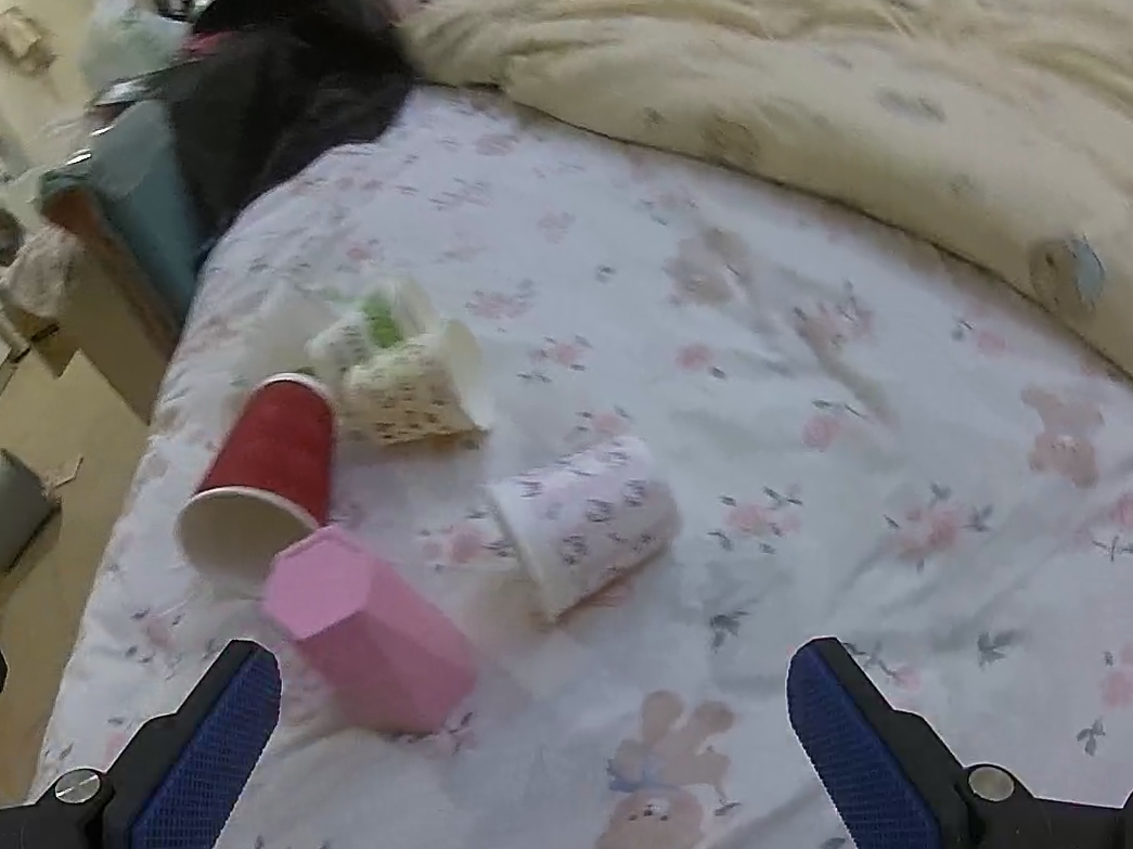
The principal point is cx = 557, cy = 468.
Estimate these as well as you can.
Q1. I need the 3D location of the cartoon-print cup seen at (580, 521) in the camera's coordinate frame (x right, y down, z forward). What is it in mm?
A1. 20, 25, 280

